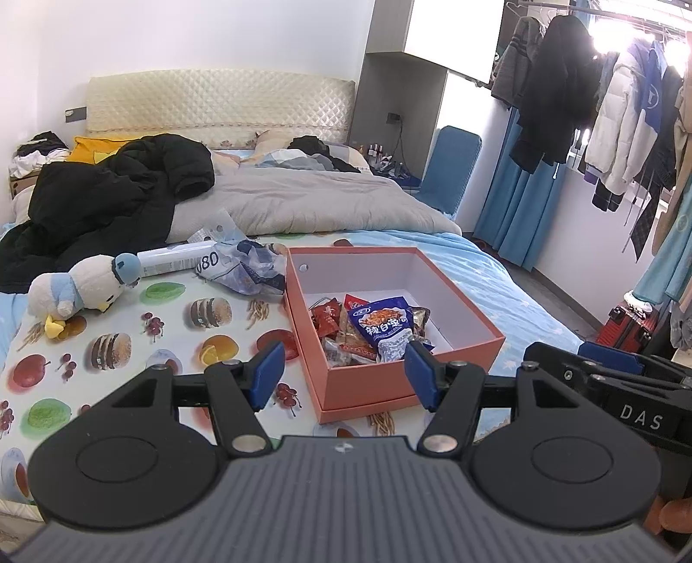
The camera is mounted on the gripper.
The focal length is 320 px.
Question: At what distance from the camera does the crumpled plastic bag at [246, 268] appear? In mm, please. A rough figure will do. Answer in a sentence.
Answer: The depth is 651 mm.

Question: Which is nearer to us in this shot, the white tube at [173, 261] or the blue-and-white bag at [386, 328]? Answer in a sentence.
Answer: That would be the blue-and-white bag.

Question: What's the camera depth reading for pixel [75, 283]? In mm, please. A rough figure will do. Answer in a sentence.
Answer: The depth is 462 mm.

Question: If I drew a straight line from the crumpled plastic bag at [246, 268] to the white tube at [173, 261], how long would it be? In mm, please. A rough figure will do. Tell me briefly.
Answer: ~195 mm

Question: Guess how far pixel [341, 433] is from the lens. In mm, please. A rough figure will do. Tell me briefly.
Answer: Somewhere near 432 mm.

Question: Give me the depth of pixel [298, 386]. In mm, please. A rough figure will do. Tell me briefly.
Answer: Roughly 501 mm.

